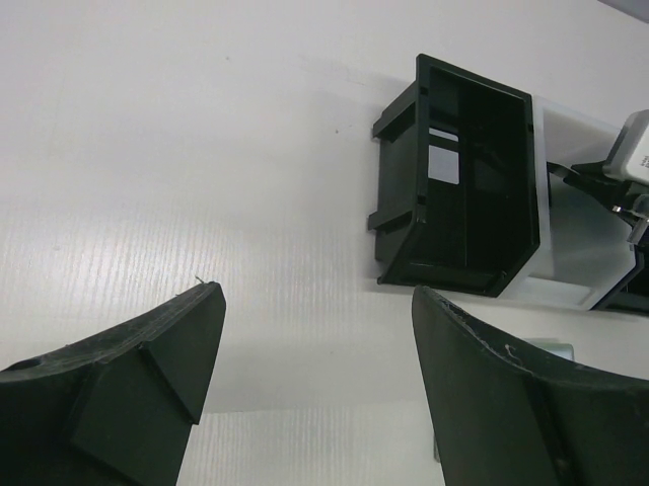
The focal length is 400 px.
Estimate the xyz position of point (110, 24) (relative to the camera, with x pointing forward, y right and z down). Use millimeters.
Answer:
(307, -171, -174)

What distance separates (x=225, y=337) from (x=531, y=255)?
0.253m

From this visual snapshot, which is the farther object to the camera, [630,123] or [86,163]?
[86,163]

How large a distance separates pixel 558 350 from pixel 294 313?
0.267m

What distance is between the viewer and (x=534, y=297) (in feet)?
1.179

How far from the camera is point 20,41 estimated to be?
0.282m

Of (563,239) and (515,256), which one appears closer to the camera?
(515,256)

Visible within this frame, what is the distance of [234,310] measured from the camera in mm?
301

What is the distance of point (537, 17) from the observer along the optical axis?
1.649 feet

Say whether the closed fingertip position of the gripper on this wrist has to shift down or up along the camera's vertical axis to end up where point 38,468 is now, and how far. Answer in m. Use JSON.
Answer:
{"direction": "down", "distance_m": 0.018}

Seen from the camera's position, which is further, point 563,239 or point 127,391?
point 563,239

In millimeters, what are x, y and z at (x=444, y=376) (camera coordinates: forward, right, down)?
(106, 31, 35)

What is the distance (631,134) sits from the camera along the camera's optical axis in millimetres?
225

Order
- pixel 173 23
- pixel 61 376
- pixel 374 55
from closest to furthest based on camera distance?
pixel 61 376 → pixel 173 23 → pixel 374 55

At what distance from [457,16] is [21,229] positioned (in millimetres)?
472

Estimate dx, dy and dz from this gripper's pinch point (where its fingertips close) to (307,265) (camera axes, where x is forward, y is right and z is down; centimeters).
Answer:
(17.9, -1.3, -0.1)

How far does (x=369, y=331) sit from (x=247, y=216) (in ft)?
0.460

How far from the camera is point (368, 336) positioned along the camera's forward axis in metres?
0.337

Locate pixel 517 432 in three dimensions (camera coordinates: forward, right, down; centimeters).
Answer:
(6.5, 3.1, 3.1)

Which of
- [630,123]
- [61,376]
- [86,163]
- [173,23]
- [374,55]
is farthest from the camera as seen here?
[374,55]

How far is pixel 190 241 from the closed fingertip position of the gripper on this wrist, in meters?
0.180

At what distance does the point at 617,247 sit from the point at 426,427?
24.3cm

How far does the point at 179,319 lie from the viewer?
0.107 metres

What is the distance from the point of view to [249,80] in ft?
1.115

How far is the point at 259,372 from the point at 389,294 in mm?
130

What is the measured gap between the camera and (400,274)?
0.313m

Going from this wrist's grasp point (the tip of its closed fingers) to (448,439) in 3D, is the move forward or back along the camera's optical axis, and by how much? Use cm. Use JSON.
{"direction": "back", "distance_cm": 4.8}
